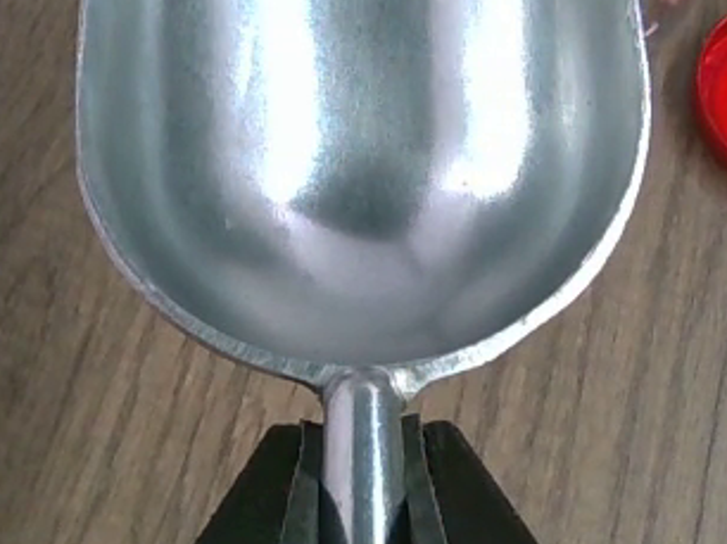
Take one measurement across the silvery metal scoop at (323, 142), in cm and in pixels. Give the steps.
True size ≈ 5.5 cm
Opposite edges: (79, 142), (645, 142)
Apparent size = 645 - 79 = 566 px
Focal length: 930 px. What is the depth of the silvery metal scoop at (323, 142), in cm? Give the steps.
Depth = focal length · true size / apparent size = 930 · 5.5 / 566 = 9.0 cm
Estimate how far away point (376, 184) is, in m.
0.096
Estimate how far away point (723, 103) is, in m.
0.284
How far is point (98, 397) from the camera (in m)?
0.262
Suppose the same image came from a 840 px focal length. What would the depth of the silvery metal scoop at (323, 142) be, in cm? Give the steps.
Depth = focal length · true size / apparent size = 840 · 5.5 / 566 = 8.2 cm
